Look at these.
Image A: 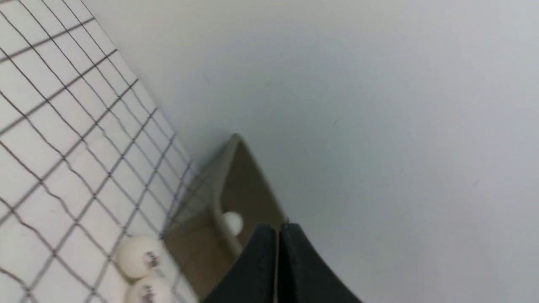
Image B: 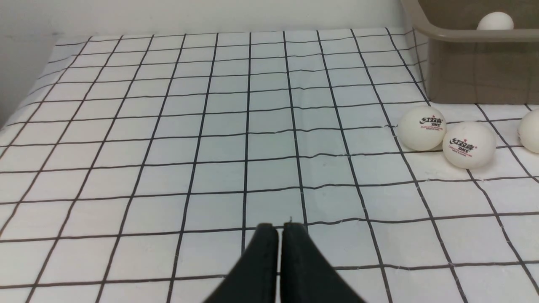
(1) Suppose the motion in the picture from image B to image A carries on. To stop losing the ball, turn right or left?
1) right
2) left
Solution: 2
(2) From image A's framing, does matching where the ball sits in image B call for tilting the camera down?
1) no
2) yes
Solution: 2
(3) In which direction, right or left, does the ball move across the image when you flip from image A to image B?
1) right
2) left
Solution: 1
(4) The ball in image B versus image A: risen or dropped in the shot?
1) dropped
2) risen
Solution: 2
